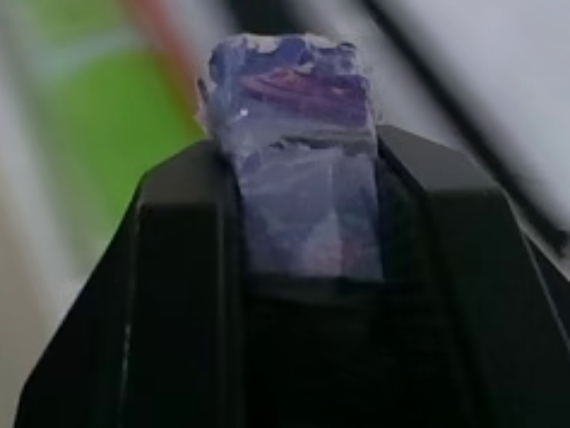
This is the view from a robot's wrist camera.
Range to the small stub? [centimetres]

8.5 cm

To grasp the small stub, what opening width is needed? [centimetres]

1.3 cm

